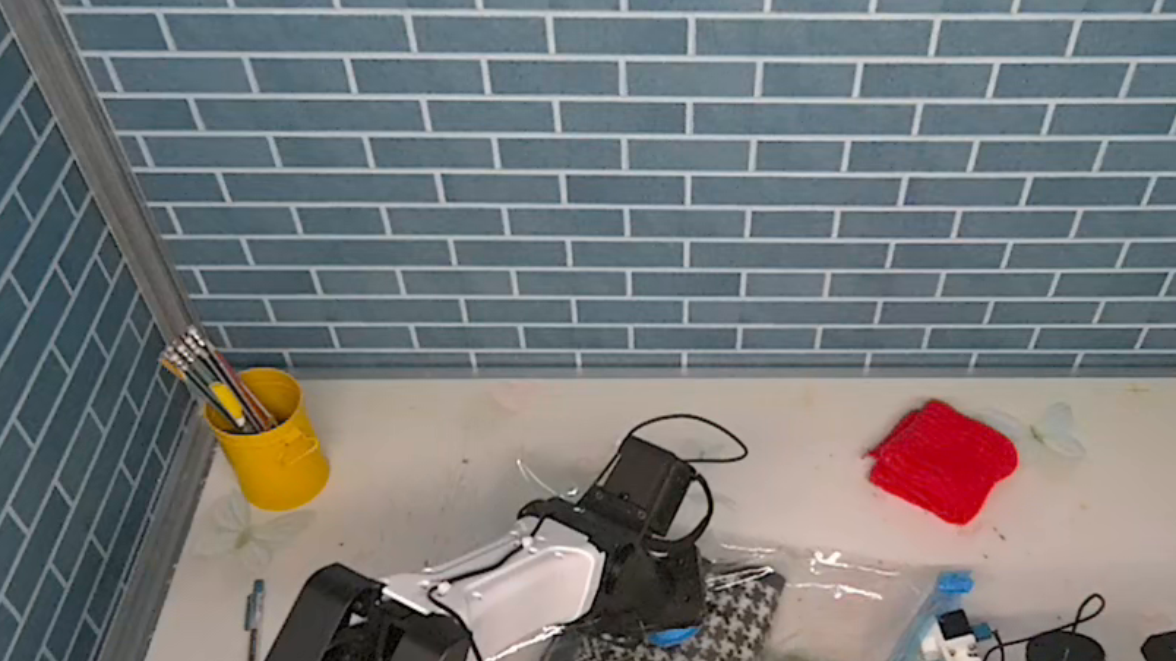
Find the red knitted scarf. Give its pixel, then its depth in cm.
(941, 459), 110.2 cm
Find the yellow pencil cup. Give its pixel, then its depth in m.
(283, 468), 1.057 m
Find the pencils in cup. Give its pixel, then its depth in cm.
(195, 360), 101.8 cm
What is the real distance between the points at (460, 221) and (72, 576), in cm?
50.1
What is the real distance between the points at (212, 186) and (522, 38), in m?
0.362
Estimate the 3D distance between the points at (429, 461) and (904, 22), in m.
0.639
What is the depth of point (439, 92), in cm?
99.9
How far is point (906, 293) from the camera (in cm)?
118.6
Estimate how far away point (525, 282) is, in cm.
117.1
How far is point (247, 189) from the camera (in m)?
1.080
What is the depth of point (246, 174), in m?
1.065
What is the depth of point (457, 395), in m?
1.216
